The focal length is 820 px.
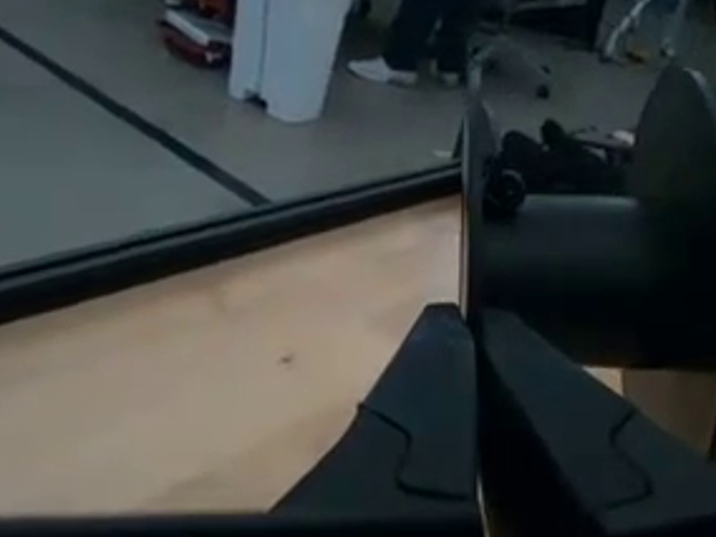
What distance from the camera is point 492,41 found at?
143.60 inches

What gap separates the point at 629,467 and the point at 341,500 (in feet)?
0.077

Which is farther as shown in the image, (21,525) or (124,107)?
(124,107)

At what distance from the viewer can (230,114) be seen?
2.767 m

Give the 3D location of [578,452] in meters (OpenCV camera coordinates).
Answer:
(0.019, 0.015, 0.069)

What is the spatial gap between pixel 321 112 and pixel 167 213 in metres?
1.011

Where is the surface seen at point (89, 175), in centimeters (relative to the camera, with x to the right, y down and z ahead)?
(-70.6, -24.9, 218.9)

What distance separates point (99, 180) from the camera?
2173 mm

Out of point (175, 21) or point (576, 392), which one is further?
point (175, 21)

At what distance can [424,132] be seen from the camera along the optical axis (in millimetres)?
2991

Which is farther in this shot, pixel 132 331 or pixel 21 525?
pixel 132 331

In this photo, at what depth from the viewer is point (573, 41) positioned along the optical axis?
3997 mm

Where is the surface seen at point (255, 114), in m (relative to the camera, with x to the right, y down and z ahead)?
(-0.348, -0.531, 2.809)

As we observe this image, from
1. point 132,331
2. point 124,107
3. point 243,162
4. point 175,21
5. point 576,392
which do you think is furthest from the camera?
point 175,21

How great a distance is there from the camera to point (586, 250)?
0.424 feet

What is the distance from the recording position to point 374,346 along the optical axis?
0.431m

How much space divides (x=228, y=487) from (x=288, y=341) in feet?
0.342

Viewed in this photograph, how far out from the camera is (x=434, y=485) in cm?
6.4

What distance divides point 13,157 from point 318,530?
235.7cm

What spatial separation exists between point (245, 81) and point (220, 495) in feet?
8.707

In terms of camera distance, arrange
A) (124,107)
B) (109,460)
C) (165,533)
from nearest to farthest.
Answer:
(165,533), (109,460), (124,107)

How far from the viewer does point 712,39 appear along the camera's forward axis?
4371 millimetres

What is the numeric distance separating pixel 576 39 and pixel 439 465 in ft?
13.923
